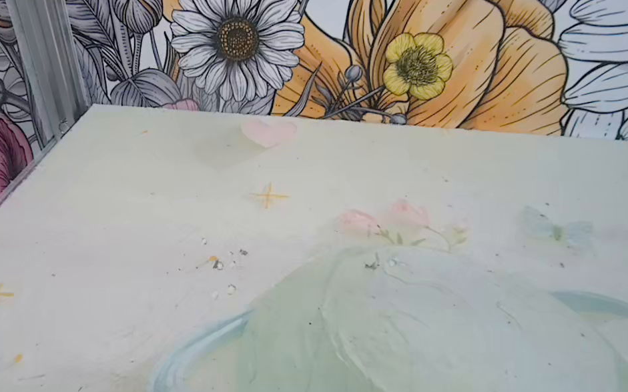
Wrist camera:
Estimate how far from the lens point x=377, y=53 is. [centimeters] 44.1
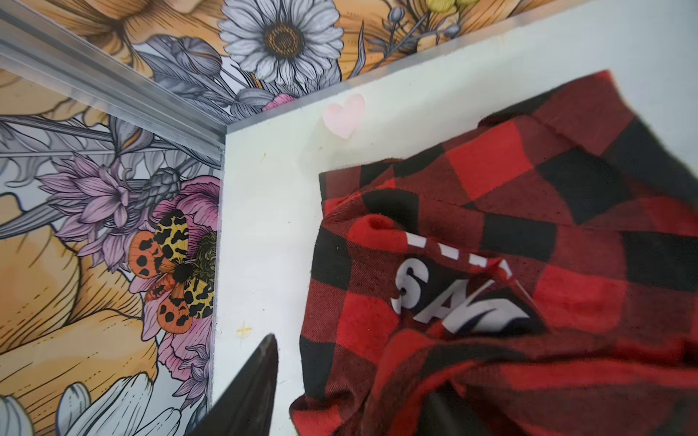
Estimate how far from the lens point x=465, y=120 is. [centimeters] 22.3
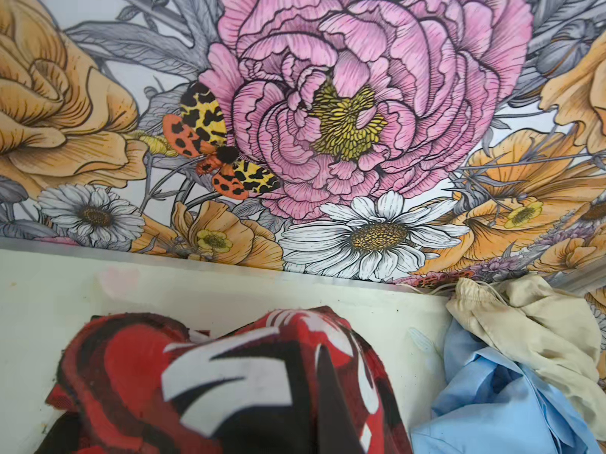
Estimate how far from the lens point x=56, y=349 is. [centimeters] 33.5
